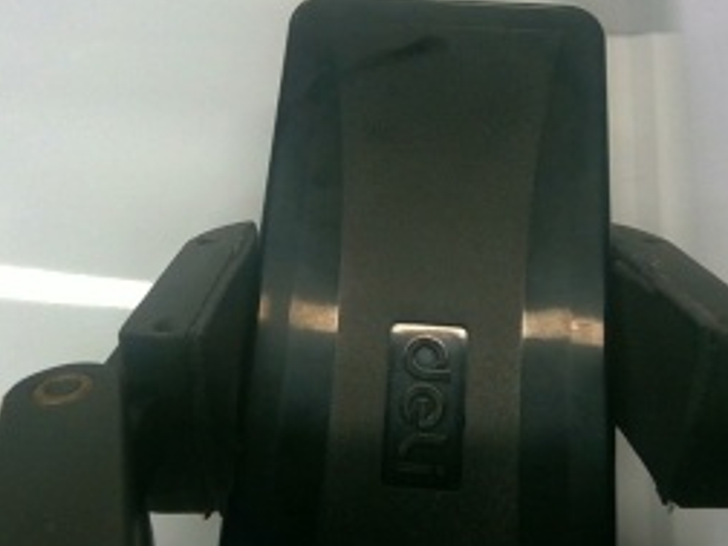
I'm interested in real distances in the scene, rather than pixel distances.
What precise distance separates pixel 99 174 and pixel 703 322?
113 millimetres

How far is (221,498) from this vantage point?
0.077 meters

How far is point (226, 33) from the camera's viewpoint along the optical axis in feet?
0.449

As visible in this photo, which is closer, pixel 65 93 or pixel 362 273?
pixel 362 273

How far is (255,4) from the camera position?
0.138 metres

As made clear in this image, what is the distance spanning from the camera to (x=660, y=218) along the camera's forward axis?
0.120 metres

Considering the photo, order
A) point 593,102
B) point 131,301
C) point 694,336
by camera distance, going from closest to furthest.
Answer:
point 694,336, point 593,102, point 131,301

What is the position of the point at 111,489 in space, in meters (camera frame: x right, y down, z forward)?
(-0.022, 0.019, 0.054)

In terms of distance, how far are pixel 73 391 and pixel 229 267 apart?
0.99 inches

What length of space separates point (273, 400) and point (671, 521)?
3.11 inches

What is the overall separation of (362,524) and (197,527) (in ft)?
0.124

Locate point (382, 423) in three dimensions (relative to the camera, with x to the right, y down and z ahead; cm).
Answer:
(0.2, 1.9, 7.9)

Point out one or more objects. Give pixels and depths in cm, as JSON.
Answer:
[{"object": "black eraser", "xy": [431, 290], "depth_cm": 8.4}]

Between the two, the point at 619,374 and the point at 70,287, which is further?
the point at 70,287

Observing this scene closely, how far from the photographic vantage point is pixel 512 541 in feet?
0.244

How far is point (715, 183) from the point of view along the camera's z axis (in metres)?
0.132

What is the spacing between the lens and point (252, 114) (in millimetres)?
132

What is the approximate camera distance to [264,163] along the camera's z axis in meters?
0.129
